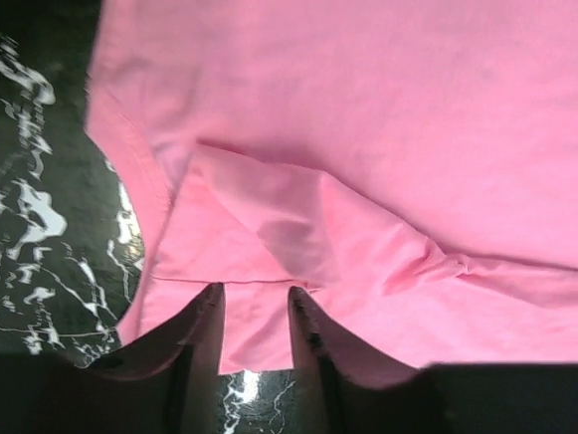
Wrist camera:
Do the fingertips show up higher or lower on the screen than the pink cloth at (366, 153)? lower
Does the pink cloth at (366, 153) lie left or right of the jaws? right
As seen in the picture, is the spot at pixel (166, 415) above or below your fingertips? below
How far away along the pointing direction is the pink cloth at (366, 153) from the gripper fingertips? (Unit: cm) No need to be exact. 11
